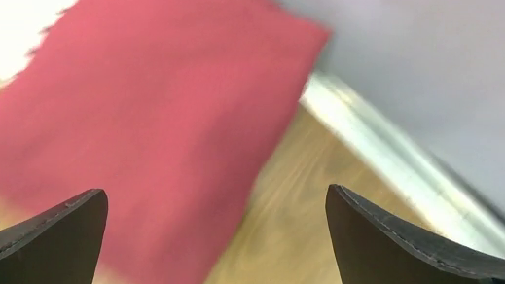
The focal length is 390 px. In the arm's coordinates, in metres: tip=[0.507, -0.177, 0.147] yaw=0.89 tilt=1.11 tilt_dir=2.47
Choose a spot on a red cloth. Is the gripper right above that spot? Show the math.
Red cloth: pixel (156, 98)
Going straight down, the gripper lands at: (224, 216)
Gap right in the picture ≈ -0.047 m
Gap up in the picture ≈ 0.078 m
Picture right, in the arm's axes = (cos(yaw), sin(yaw)) = (cos(0.89), sin(0.89)) = (0.629, 0.777)
Picture up, in the arm's axes = (-sin(yaw), cos(yaw)) = (-0.777, 0.629)
Move = gap right × picture right + gap up × picture up = -0.047 × (0.629, 0.777) + 0.078 × (-0.777, 0.629) = (-0.090, 0.013) m
New position = tip + move = (0.507, -0.177) + (-0.090, 0.013) = (0.417, -0.164) m
Length of the move = √((-0.090)² + 0.013²) = 0.091 m
Lined up (within 0.02 m)? 0.091 ≥ 0.02, so no
